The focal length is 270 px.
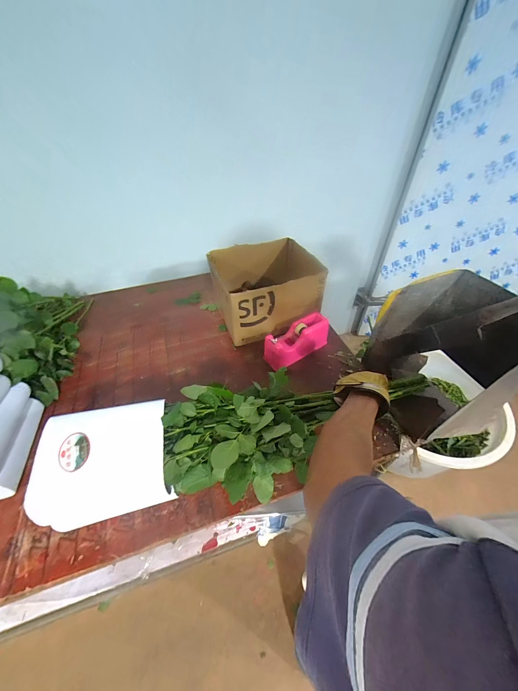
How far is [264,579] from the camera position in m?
1.00

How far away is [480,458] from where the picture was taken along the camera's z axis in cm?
88.0

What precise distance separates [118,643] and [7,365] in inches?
39.96

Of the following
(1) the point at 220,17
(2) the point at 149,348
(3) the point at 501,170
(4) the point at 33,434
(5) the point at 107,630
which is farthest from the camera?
(3) the point at 501,170

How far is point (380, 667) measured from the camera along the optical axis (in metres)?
0.11

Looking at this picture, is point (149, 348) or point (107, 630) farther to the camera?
point (107, 630)

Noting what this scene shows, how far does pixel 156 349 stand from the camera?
0.82 m

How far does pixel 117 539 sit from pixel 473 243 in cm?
173.2

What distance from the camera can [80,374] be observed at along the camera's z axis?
761 mm

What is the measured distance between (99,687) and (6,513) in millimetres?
808

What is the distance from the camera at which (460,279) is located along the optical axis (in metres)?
0.66

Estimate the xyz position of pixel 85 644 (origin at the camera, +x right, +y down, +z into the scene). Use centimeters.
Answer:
(-57.9, 99.8, 88.8)

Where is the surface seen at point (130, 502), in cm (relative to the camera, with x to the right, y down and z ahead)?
(-24.1, 29.3, 49.9)

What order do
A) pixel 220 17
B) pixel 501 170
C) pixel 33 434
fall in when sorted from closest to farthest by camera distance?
pixel 220 17
pixel 33 434
pixel 501 170

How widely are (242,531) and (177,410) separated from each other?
582mm

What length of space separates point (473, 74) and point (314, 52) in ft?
3.37

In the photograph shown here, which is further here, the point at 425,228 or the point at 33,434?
the point at 425,228

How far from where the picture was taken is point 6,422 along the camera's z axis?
569mm

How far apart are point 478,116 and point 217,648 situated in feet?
6.81

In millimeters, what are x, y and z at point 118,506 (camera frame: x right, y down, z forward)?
(-261, 299, 496)

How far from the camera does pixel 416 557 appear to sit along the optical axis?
0.432 feet

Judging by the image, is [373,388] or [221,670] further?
[221,670]

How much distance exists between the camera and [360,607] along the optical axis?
13.4 centimetres
